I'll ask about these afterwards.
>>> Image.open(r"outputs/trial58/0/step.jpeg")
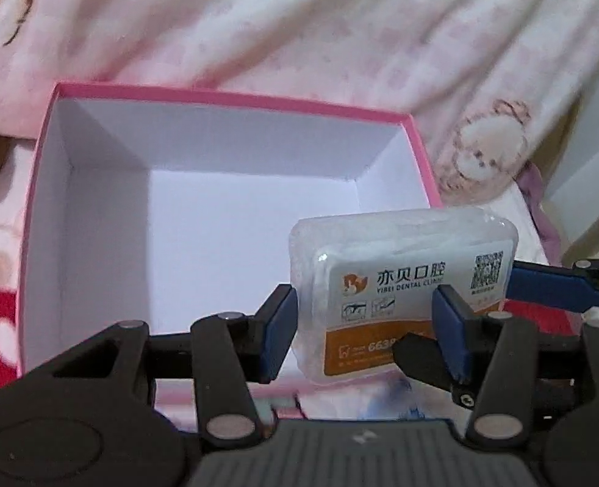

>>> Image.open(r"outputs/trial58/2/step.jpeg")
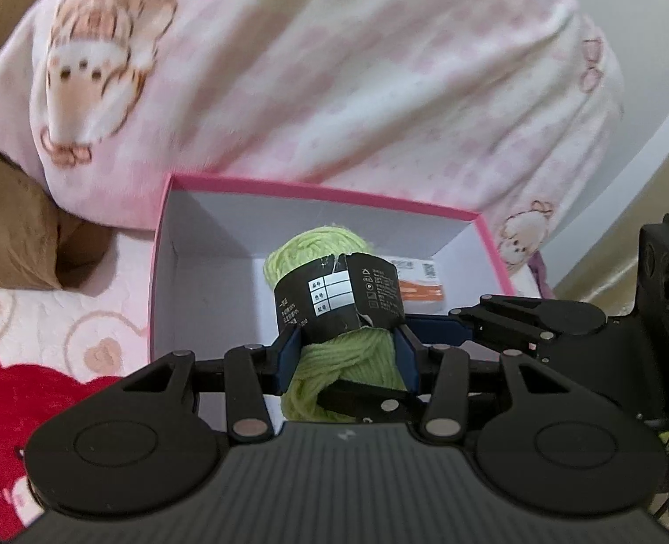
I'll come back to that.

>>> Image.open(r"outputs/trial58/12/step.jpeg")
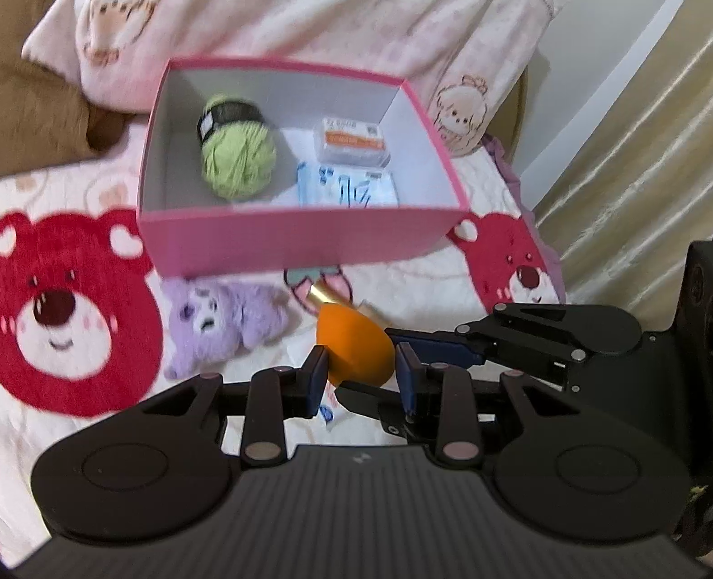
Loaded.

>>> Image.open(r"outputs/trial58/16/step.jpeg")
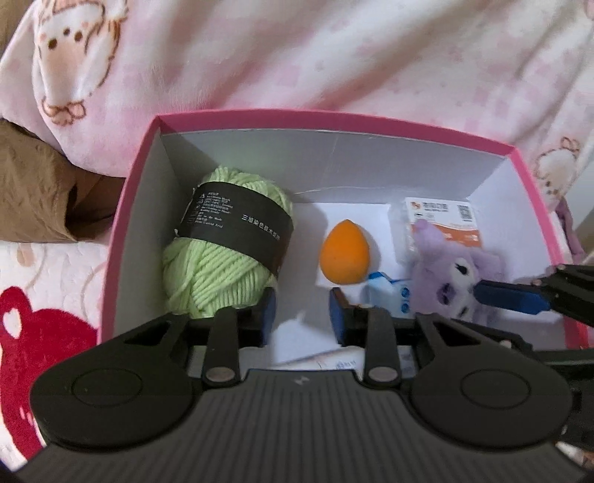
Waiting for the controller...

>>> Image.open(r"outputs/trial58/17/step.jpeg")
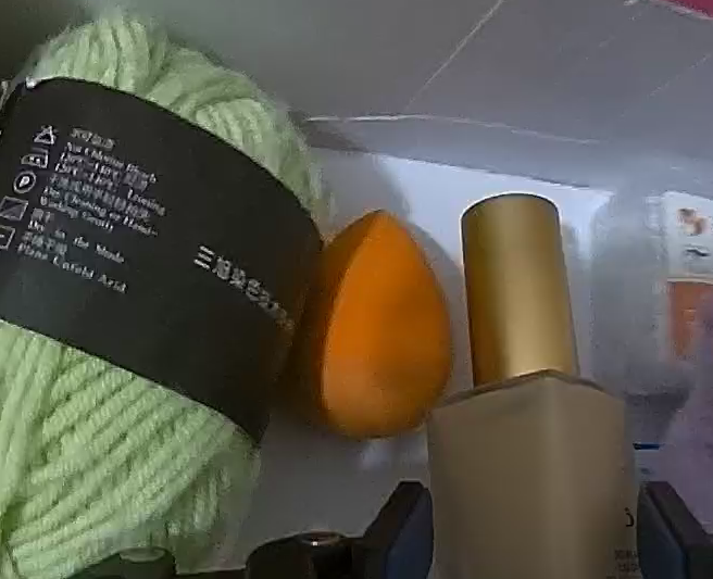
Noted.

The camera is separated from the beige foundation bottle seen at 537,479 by 15 centimetres.
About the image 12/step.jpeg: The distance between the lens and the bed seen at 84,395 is 21 centimetres.
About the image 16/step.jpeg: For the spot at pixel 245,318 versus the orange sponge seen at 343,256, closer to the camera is the spot at pixel 245,318.
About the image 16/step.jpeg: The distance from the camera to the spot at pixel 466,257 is 18 centimetres.
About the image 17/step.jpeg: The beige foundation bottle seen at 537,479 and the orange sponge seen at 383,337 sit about 4 centimetres from each other.
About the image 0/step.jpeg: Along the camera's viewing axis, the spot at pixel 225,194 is 40 centimetres out.
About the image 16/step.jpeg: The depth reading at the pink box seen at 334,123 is 16 centimetres.
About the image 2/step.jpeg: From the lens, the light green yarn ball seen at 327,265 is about 15 centimetres away.
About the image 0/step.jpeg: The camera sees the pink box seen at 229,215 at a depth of 39 centimetres.
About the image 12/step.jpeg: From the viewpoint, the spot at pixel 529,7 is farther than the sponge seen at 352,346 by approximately 15 centimetres.
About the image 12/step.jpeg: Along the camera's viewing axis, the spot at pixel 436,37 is 33 centimetres out.
